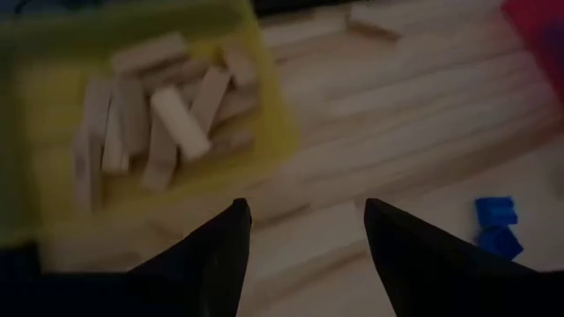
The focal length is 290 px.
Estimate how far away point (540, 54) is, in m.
0.416
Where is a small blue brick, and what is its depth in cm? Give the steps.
Position in the image: (494, 208)
Edges: (494, 197), (498, 225)
Apparent span = √((498 - 494)² + (225 - 197)²) = 28 px
True span ≈ 3.2 cm
Distance from the camera = focal length · true span / apparent span = 290 · 3.2 / 28 = 33.1 cm
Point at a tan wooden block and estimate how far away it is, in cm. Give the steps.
Position in the image: (212, 91)
Edges: (197, 94), (219, 103)
Apparent span = √((219 - 197)² + (103 - 94)²) = 24 px
True span ≈ 2.4 cm
Distance from the camera = focal length · true span / apparent span = 290 · 2.4 / 24 = 29.0 cm
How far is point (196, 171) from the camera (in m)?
0.296
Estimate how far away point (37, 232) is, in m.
0.258
